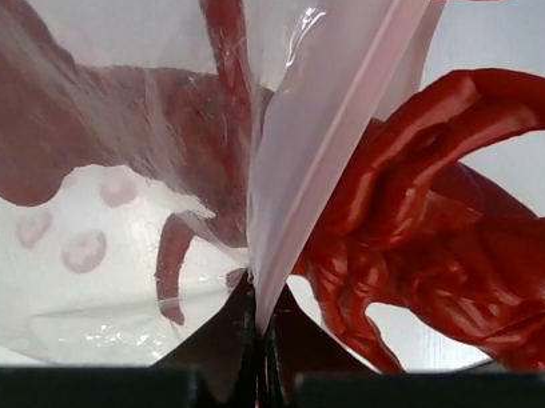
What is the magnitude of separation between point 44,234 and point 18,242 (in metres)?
0.02

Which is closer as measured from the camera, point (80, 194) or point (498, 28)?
point (80, 194)

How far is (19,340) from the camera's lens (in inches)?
13.71

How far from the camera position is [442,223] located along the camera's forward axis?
0.13m

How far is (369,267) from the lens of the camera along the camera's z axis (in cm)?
13.9

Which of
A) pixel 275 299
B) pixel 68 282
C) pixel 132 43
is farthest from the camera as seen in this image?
pixel 68 282

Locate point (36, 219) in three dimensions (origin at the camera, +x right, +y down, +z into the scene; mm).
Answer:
(-148, 9, 326)

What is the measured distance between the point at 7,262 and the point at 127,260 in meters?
0.07

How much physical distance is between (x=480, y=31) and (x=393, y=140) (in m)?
0.29

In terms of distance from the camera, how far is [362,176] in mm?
132

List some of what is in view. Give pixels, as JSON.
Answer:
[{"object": "pink zipper", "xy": [368, 90]}, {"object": "bag", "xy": [103, 50]}]

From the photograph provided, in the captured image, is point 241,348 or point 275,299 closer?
point 241,348

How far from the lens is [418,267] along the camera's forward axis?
0.434 ft

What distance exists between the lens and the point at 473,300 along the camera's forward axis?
12.8cm

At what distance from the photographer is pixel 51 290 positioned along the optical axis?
13.52 inches

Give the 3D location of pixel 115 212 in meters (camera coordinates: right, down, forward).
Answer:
(-0.100, 0.005, 0.333)

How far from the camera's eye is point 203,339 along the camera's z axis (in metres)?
0.09

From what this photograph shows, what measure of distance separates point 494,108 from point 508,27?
12.10 inches
